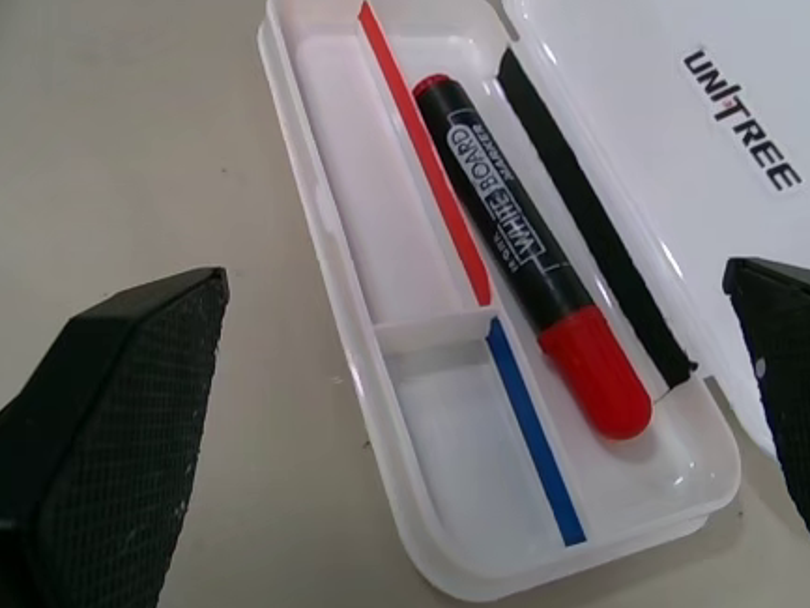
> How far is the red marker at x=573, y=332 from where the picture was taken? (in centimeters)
19.7 cm or so.
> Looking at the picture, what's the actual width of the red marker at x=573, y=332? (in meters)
I'd estimate 0.017 m.
